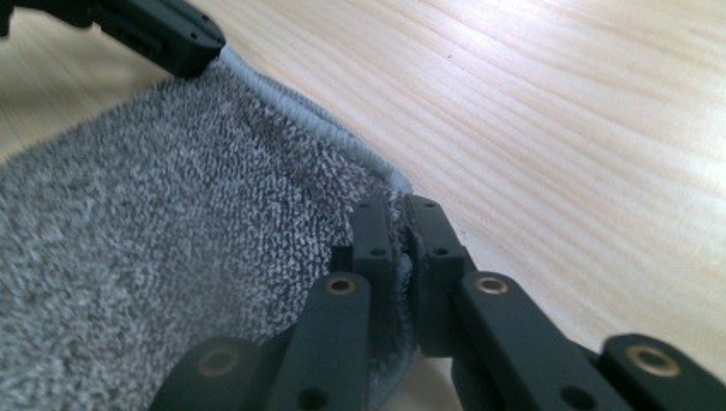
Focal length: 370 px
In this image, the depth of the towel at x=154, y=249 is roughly 9.9 cm.
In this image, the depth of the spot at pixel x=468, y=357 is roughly 7.1 cm.
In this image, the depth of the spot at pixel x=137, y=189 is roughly 11.3 cm.
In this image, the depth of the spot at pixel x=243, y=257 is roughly 9.6 cm.
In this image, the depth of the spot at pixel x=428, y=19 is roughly 17.7 cm.
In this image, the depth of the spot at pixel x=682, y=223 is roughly 11.2 cm.
